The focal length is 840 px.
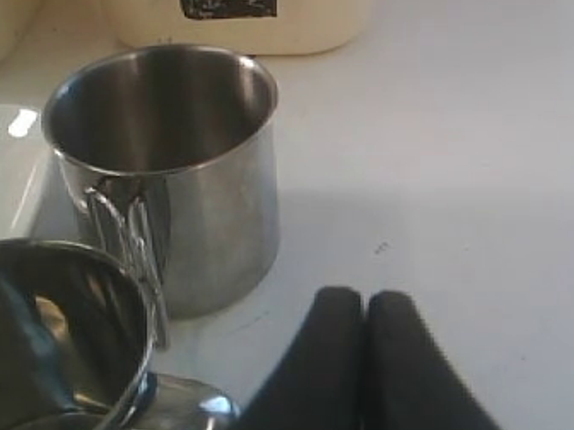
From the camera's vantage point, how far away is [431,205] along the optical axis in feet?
1.258

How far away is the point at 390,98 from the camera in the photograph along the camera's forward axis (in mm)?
452

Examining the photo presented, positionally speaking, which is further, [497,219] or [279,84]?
[279,84]

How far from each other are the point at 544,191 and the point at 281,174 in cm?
12.5

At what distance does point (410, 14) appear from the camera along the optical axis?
1.704 feet

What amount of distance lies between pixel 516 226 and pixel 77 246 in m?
0.196

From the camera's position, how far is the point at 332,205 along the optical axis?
1.280 ft

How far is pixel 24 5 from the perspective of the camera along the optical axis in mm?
503

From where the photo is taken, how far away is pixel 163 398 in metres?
0.239

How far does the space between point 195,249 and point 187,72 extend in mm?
81

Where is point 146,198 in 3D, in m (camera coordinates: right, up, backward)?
(-0.048, 0.006, -0.298)

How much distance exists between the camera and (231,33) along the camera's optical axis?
1.545ft

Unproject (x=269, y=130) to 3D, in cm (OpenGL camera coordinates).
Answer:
(-0.7, 3.2, -31.7)

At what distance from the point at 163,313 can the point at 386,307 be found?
234 millimetres

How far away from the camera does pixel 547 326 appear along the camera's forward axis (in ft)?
1.068

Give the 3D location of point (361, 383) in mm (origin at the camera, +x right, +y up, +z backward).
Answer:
(8, -18, -94)

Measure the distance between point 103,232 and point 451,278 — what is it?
0.459 ft

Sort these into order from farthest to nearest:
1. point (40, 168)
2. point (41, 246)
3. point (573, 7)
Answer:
point (573, 7) → point (40, 168) → point (41, 246)

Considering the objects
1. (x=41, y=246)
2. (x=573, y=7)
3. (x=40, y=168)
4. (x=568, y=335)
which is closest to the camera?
(x=41, y=246)

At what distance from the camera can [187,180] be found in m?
0.295

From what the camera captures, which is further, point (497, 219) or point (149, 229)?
point (497, 219)

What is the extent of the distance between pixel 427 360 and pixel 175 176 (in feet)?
0.676

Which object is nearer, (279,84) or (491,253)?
(491,253)
